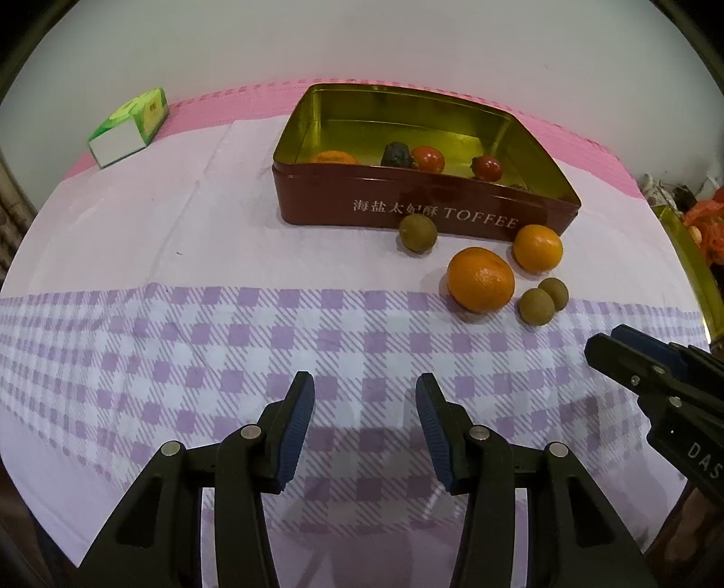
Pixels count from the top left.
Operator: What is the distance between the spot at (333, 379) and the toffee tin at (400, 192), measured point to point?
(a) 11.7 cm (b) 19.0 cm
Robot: a
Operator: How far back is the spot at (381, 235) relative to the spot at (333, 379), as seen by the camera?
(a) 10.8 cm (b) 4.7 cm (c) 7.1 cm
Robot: b
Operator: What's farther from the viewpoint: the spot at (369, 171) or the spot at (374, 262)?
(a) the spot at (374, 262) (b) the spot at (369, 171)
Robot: a
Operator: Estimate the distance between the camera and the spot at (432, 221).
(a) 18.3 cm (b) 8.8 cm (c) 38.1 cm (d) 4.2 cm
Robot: a
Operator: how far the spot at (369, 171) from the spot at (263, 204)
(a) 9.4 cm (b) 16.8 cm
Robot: a
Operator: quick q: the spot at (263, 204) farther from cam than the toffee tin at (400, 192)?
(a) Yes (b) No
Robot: a
